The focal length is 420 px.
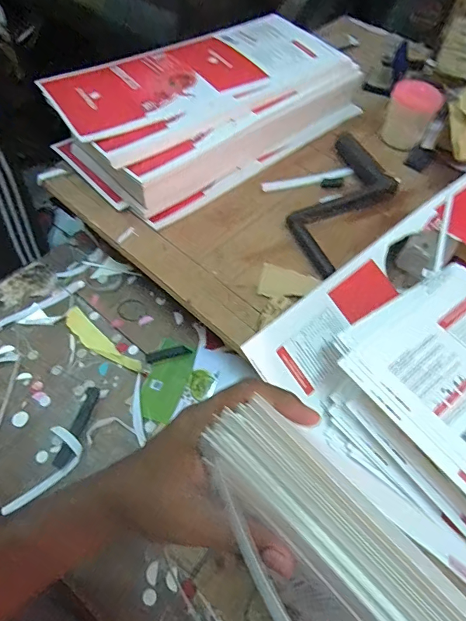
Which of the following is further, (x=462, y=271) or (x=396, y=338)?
(x=462, y=271)

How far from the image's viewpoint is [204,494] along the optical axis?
0.250 metres

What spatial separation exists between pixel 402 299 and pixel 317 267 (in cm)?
11.0

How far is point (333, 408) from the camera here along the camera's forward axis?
0.396 metres

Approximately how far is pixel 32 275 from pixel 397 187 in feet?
1.637

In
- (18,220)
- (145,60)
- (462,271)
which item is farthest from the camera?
(18,220)

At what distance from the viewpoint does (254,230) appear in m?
0.516

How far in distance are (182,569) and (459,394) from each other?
28.7 centimetres

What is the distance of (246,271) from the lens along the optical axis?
479 millimetres

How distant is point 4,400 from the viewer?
46.6cm

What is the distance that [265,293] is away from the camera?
0.461m

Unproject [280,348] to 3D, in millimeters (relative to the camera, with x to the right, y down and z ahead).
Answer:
(46, 37, 409)

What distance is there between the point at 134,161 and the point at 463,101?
43.4cm

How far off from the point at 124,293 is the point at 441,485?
40.9cm

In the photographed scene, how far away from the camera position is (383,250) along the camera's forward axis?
0.491 m

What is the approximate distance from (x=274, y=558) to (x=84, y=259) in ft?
1.541

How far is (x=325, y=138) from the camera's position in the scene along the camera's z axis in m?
0.614

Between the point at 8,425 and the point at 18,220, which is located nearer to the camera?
the point at 8,425

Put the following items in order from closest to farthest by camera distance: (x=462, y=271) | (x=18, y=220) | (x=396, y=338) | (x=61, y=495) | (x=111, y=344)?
1. (x=61, y=495)
2. (x=396, y=338)
3. (x=462, y=271)
4. (x=111, y=344)
5. (x=18, y=220)

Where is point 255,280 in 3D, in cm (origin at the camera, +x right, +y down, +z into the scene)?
(2.5, -3.4, 47.1)

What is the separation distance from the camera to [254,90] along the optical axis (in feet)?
1.795

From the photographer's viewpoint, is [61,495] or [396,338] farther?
[396,338]

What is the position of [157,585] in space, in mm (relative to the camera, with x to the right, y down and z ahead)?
(-68, 248, 377)
